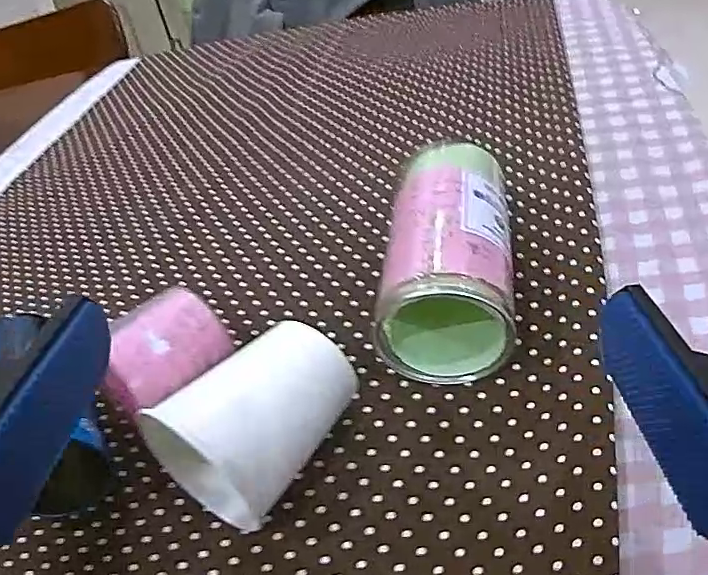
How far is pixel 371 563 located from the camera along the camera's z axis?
252mm

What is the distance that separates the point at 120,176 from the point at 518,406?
1.479 ft

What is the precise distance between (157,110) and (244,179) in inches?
9.42

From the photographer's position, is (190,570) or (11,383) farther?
(190,570)

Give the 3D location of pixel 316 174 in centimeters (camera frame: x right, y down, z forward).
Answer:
(-3.0, -9.1, 49.5)

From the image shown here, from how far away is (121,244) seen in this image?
0.484 m

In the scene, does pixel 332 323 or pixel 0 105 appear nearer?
pixel 332 323

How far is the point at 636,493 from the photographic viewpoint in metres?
0.240

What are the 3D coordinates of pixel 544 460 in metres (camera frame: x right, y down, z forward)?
(0.084, 0.082, 0.264)

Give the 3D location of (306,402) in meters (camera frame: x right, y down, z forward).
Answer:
(-0.020, 0.051, 0.270)

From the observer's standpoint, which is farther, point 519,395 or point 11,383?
point 519,395

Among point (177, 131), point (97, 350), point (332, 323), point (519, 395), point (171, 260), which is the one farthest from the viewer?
point (177, 131)

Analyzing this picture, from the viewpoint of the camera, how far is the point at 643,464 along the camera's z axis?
248mm

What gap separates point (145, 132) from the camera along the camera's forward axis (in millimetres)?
640

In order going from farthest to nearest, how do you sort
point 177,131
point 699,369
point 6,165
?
point 6,165 → point 177,131 → point 699,369

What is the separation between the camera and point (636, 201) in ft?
1.222

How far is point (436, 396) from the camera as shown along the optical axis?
0.312 meters

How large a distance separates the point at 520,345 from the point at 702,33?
222.0 centimetres

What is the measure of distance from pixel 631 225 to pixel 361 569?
255mm

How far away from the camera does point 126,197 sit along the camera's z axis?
1.780 feet

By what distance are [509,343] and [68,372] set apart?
8.86 inches

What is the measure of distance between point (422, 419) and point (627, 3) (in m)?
2.583

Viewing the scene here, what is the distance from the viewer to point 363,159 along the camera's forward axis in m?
0.495
